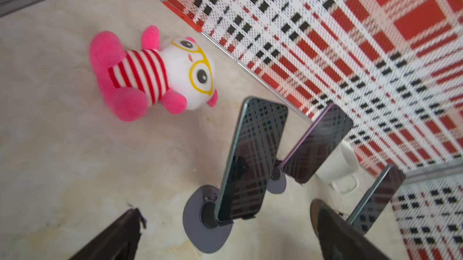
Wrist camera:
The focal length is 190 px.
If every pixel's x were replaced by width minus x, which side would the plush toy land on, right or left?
right
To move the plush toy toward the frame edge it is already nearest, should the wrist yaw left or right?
right
